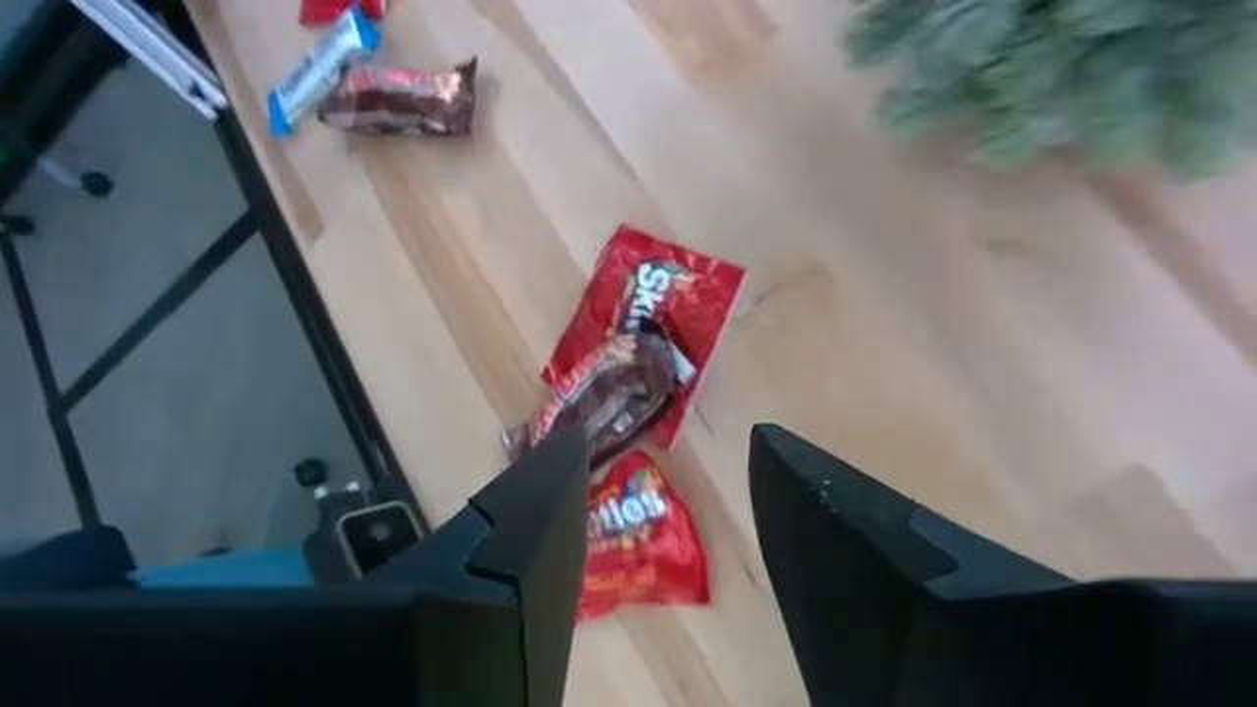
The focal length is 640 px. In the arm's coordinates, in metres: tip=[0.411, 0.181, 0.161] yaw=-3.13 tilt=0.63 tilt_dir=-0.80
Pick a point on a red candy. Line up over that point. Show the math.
Red candy: pixel (649, 560)
Spot straight below the gripper: (835, 427)
Gap right in the picture ≈ -0.073 m
Gap up in the picture ≈ -0.056 m
Picture right, in the arm's axes = (cos(yaw), sin(yaw)) = (cos(-3.13), sin(-3.13)) = (-1.000, -0.012)
Picture up, in the arm's axes = (-sin(yaw), cos(yaw)) = (0.012, -1.000)
Move = gap right × picture right + gap up × picture up = -0.073 × (-1.000, -0.012) + (-0.056) × (0.012, -1.000) = (0.072, 0.057) m
Target = tip + move = (0.411, 0.181) + (0.072, 0.057) = (0.483, 0.238) m
Distance to move = √(0.072² + 0.057²) = 0.092 m
Lined up before the move (within 0.02 m)? 0.092 ≥ 0.02, so no
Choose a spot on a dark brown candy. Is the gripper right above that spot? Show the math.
Dark brown candy: pixel (389, 101)
Spot straight below the gripper: (835, 427)
Gap right in the picture ≈ -0.210 m
Gap up in the picture ≈ 0.162 m
Picture right, in the arm's axes = (cos(yaw), sin(yaw)) = (cos(-3.13), sin(-3.13)) = (-1.000, -0.012)
Picture up, in the arm's axes = (-sin(yaw), cos(yaw)) = (0.012, -1.000)
Move = gap right × picture right + gap up × picture up = -0.210 × (-1.000, -0.012) + 0.162 × (0.012, -1.000) = (0.212, -0.159) m
Target = tip + move = (0.411, 0.181) + (0.212, -0.159) = (0.623, 0.022) m
Distance to move = √(0.212² + (-0.159)²) = 0.265 m
Lined up (within 0.02 m)? 0.265 ≥ 0.02, so no
